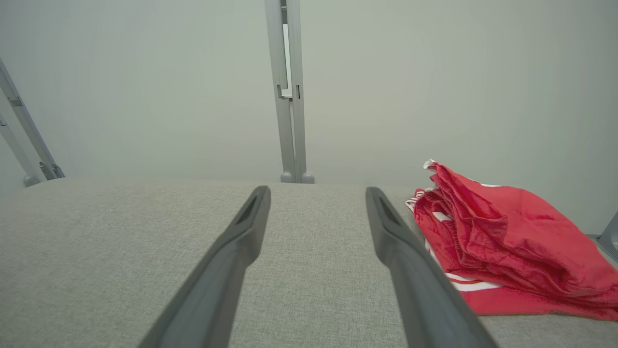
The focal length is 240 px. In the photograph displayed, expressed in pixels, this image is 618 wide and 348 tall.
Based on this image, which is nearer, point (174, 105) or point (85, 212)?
point (85, 212)

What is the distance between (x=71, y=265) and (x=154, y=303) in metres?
0.141

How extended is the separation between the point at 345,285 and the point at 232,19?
2.102 ft

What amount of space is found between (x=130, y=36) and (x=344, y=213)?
75.7 cm

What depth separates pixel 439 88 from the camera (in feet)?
1.916

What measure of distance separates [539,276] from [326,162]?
1.831ft

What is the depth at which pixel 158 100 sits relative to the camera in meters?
0.719

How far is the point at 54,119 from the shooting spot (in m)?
0.817

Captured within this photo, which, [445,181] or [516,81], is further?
[516,81]

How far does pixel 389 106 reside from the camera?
2.039 feet

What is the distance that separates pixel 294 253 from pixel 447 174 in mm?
212

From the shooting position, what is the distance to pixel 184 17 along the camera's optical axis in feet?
1.954

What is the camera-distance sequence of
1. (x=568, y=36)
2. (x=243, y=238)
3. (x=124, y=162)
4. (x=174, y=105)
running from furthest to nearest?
(x=124, y=162), (x=174, y=105), (x=568, y=36), (x=243, y=238)

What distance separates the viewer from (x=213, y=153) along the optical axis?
2.550ft

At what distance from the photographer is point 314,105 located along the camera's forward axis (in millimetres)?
653

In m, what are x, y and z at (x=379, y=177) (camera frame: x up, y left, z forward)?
(-0.013, -0.219, 0.726)

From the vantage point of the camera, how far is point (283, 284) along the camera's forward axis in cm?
24.3

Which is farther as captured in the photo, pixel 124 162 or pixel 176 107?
pixel 124 162

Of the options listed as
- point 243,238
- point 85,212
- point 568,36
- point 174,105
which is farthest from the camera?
point 174,105

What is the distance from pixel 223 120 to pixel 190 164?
0.713 feet

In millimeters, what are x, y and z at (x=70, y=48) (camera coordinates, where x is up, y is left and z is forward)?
(379, 717, 681)

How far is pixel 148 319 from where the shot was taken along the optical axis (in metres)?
0.216

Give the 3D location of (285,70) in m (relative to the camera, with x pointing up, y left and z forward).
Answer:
(0.268, 0.058, 0.621)
